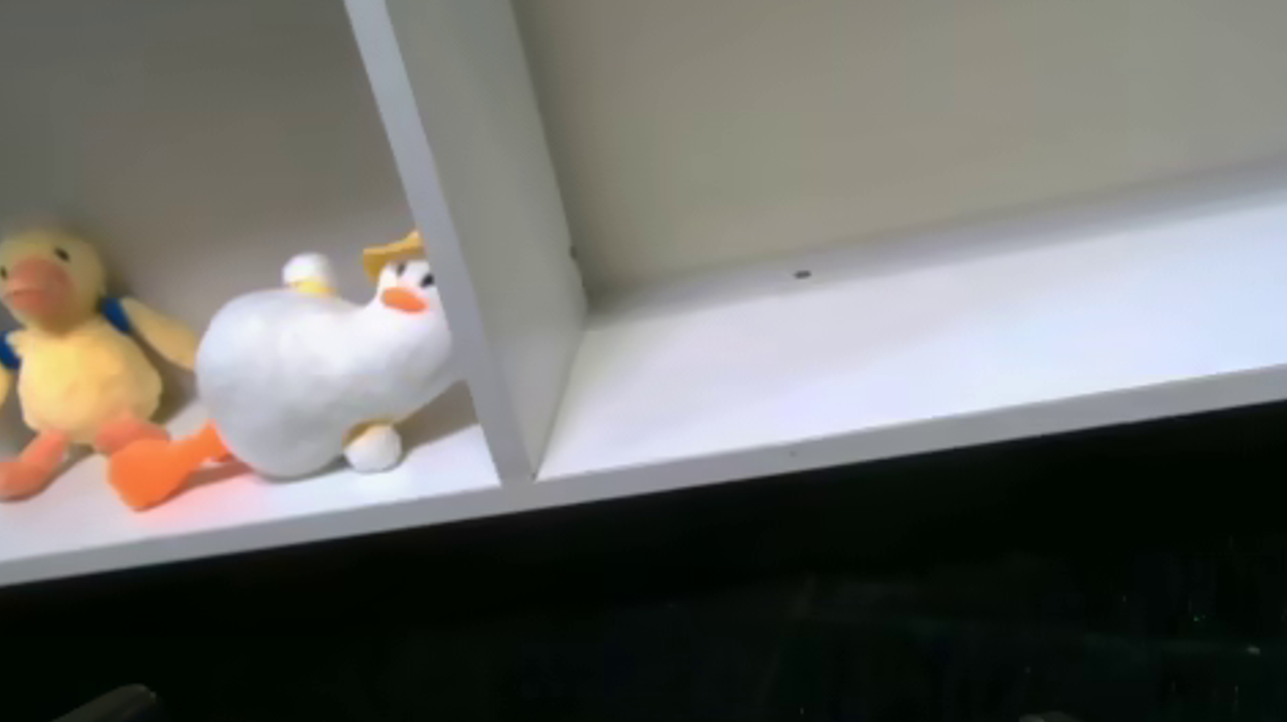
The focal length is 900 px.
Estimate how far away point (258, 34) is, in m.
0.411
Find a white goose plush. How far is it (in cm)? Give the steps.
Location: (321, 365)
Opposite edges: (257, 294), (293, 477)
Size in pixels = √((293 - 257)² + (477 - 294)²) = 187 px
True size ≈ 7.4 cm
Distance from the camera = focal length × true size / size in pixels = 900 × 7.4 / 187 = 35.6 cm
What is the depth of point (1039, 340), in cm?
32.7
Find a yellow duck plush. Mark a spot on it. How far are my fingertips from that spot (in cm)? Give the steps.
Where the fingertips would meet: pixel (602, 713), depth ≈ 9.9 cm
Yellow duck plush: pixel (72, 356), depth ≈ 43.8 cm
Ahead = object depth - fingertip depth = 43.8 - 9.9 = 33.9 cm
Right of the fingertips ≈ -26.0 cm
Down from the fingertips ≈ -7.0 cm
Straight-line distance = √(ahead² + right² + down²) = √(33.9² + (-26.0)² + (-7.0)²) = 43.3 cm
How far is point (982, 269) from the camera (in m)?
0.398
